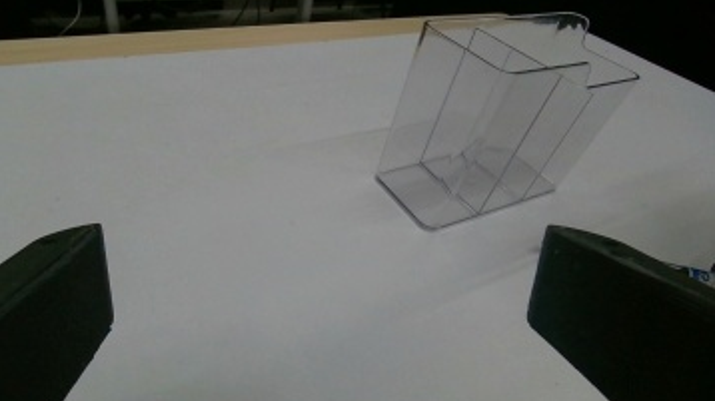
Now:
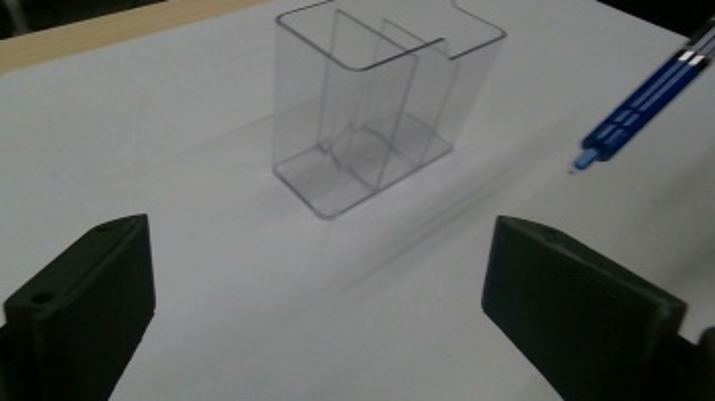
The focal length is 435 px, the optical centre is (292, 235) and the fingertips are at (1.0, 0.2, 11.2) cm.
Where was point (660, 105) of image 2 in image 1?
out of view
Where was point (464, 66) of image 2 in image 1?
[594, 101]
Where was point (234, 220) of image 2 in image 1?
[334, 216]
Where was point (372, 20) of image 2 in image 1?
[509, 42]
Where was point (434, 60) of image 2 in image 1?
[573, 85]
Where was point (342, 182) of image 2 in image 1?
[446, 199]
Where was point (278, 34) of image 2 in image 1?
[423, 37]
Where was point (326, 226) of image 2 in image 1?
[427, 236]
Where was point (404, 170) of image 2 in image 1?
[506, 200]
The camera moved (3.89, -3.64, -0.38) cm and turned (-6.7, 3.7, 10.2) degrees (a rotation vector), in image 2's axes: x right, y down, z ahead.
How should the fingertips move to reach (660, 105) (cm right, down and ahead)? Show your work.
Same point in image 1: out of view, so can't triangulate
Depth by eye ≈ 15.1 cm
Right of the camera ≈ 12.9 cm
Down from the camera ≈ -4.6 cm
Offset = (right, down, depth) − fingertips = (12.9, -4.6, 15.1) − (1.0, 0.2, 11.2) = (11.9, -4.8, 3.9) cm
Between the fingers? no
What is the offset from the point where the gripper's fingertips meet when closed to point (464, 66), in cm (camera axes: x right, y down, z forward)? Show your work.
Same point in image 1: (594, 101)
Lens distortion: small
Corrected for the turn = (594, 101) rotated by (6.7, -3.7, -10.2) degrees = (535, -1)
Parallax in x = 535 − 464 = 71 px
Pixels from centre = 535 − 292 = 243 px
Depth = (focal length × move right − pixels from centre × move ahead) ÷ parallax = (435 × 3.89 − 243 × (-0.38)) ÷ 71 = (1692.15 − (-92.34)) ÷ 71 = 1784.49 ÷ 71 = 25.1 cm
Right of the camera = (x − centre x) × depth ÷ focal length = (464 − 292) × 25.1 ÷ 435 = 9.9 cm
Down from the camera = (y − centre y) × depth ÷ focal length = (66 − 235) × 25.1 ÷ 435 = -9.8 cm
Offset = (right, down, depth) − fingertips = (9.9, -9.8, 25.1) − (1.0, 0.2, 11.2) = (8.9, -10.0, 13.9) cm
Between the fingers? no
